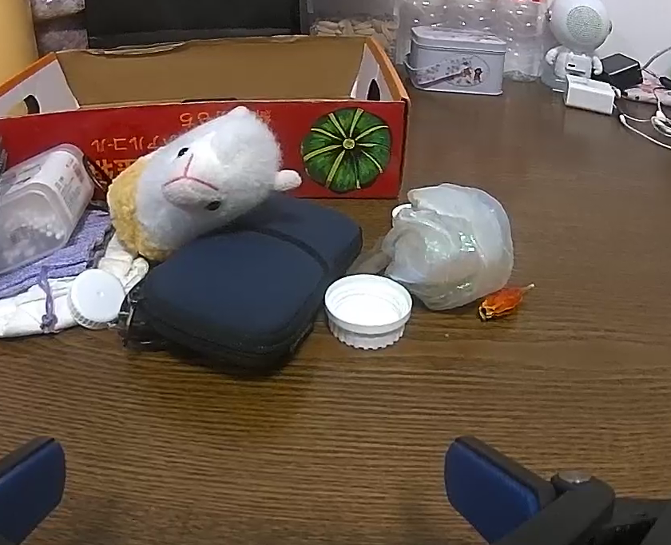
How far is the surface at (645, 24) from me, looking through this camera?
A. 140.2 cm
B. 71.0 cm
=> B.
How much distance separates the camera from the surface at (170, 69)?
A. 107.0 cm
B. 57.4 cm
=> B.
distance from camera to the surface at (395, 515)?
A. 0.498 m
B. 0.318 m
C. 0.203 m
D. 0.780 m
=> C.
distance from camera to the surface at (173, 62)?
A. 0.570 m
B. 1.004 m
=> A.
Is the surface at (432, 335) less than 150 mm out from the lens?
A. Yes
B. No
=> B.
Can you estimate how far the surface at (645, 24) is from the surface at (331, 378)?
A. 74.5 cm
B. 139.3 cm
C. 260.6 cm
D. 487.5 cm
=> A.
